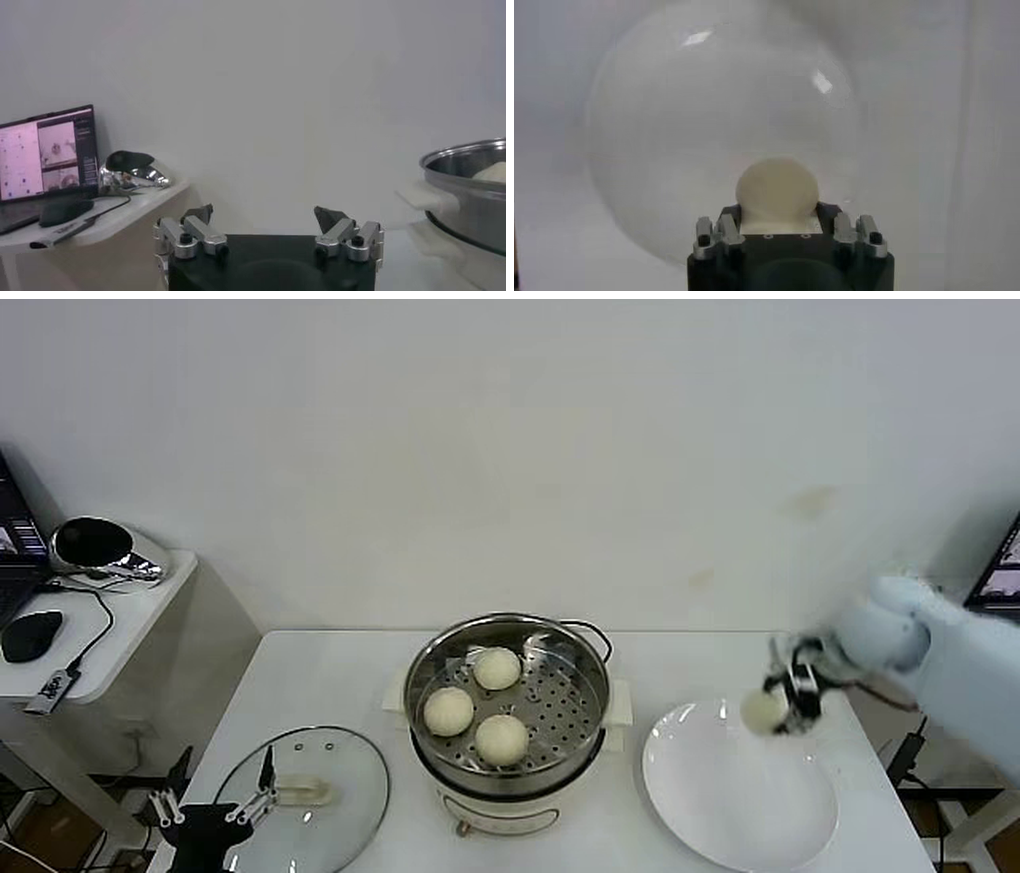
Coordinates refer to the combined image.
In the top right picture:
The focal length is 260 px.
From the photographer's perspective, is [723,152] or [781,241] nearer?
[781,241]

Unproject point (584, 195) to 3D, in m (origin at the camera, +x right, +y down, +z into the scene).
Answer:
(-0.203, 0.050, 0.282)

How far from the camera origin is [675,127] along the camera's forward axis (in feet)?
0.969

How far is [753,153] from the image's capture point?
12.71 inches

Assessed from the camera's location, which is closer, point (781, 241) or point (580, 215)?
point (781, 241)

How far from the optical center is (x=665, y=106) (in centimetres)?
28.9

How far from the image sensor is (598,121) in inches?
10.38

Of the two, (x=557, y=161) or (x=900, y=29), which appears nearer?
(x=557, y=161)

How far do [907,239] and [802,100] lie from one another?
274mm

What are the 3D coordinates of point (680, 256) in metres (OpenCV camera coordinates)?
(-0.106, 0.126, 0.310)

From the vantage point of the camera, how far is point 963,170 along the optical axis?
416 mm

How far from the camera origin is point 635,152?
11.23 inches

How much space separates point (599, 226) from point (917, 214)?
0.435m

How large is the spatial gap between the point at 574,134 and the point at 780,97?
9.10 inches

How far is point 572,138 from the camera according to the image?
27.5 cm

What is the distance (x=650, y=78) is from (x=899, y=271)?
44.1cm

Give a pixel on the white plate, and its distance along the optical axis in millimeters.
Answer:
[657,149], 292 millimeters

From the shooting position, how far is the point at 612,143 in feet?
0.899
